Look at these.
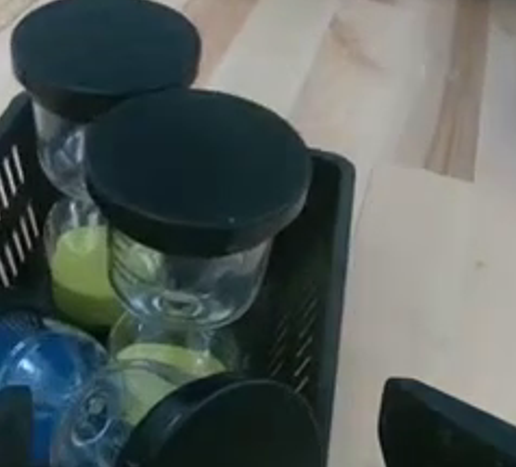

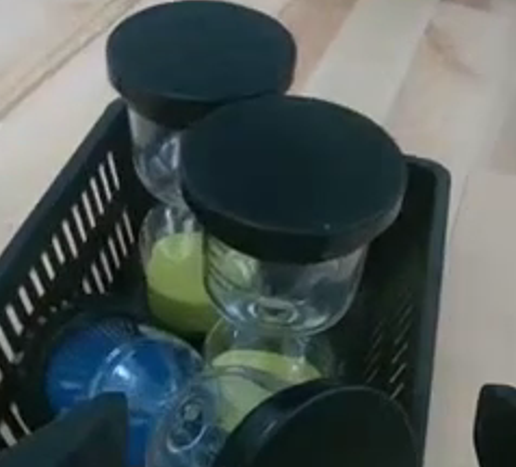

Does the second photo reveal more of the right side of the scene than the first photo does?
no
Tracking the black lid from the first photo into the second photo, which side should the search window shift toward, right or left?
right
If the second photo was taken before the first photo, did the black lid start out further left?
no
